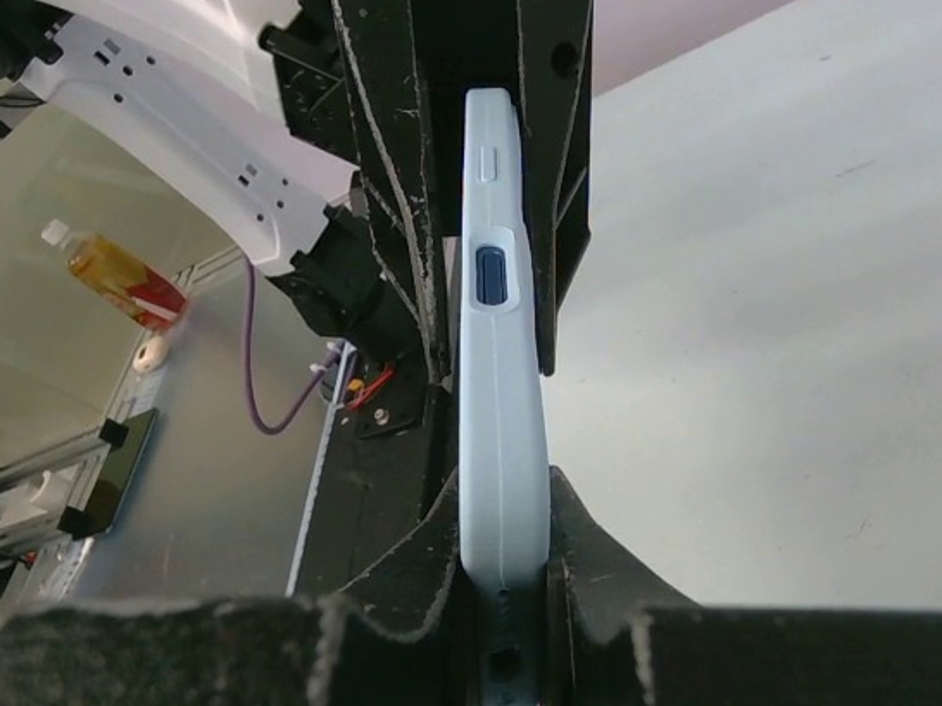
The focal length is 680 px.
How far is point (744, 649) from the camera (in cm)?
3.3
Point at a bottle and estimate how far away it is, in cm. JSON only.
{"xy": [106, 266], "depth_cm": 86.2}
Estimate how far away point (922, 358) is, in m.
0.38
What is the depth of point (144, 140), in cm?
43.3
